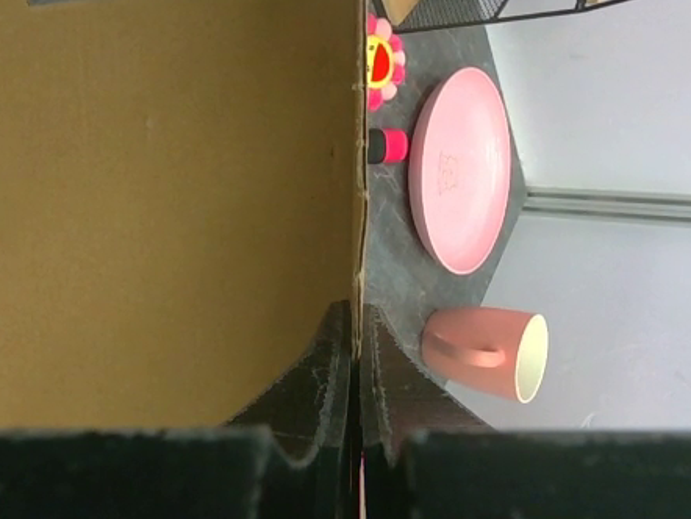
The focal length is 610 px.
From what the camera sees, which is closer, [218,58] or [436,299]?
[218,58]

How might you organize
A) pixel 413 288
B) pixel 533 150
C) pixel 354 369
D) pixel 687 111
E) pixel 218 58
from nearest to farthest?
pixel 354 369 < pixel 218 58 < pixel 413 288 < pixel 687 111 < pixel 533 150

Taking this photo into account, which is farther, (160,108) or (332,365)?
(160,108)

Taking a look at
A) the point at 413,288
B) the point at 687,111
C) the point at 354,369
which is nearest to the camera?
the point at 354,369

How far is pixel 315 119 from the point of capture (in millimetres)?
160

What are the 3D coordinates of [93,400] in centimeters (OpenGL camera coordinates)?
(-7.3, -4.1, -18.2)

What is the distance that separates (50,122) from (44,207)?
0.084 ft

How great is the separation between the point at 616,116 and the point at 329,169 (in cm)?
63.4

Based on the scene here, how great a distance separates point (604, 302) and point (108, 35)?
0.64 m

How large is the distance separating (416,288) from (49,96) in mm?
430

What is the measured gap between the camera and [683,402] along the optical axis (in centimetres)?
58.7

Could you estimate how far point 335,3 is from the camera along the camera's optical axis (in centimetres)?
15.5

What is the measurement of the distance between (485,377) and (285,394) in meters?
0.47

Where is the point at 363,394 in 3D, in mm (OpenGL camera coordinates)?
(3, -20, -92)

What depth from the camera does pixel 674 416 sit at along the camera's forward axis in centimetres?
58.2

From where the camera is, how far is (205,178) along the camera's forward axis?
173 millimetres

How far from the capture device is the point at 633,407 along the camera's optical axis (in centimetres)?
60.2

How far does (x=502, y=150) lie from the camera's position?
64.8 cm

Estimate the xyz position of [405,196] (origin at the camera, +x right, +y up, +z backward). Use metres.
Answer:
(0.054, 0.057, -0.542)

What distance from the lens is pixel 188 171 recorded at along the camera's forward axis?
0.17 m

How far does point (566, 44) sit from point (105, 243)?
2.005 ft

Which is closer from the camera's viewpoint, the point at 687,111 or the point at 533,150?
the point at 687,111

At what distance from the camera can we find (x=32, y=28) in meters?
0.18
